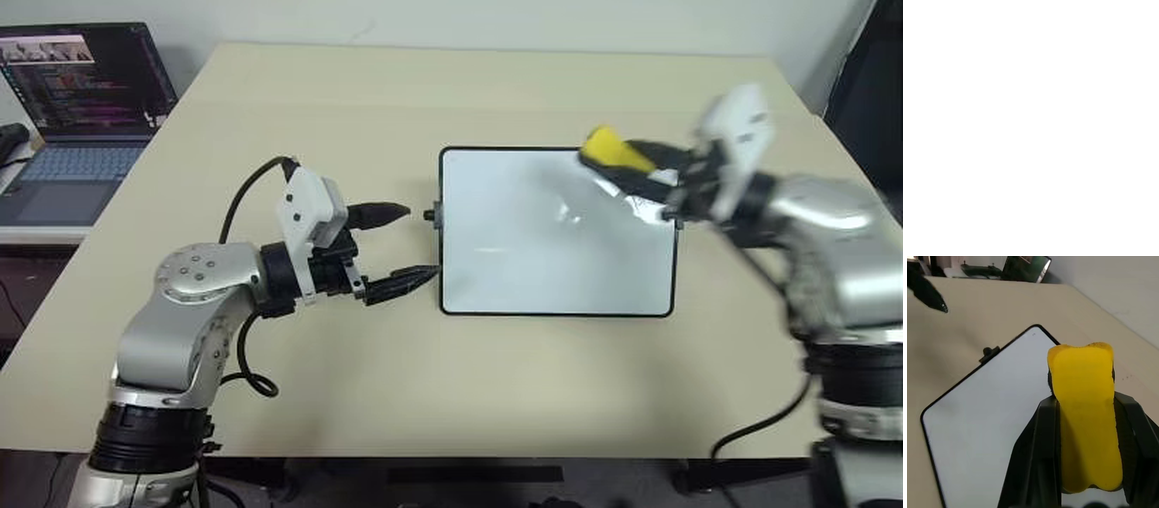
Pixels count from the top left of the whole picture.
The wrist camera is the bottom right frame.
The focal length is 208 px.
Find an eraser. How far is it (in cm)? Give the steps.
Pixel: (1084, 414)
Edges: (1079, 347), (1090, 486)
Span in pixels = √((1090 - 1079)² + (486 - 347)²) = 139 px
Physical span ≈ 5.9 cm
Depth = focal length × physical span / span in pixels = 208 × 5.9 / 139 = 8.8 cm
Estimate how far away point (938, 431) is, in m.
0.247
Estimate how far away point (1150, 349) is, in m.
0.620
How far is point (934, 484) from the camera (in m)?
0.220
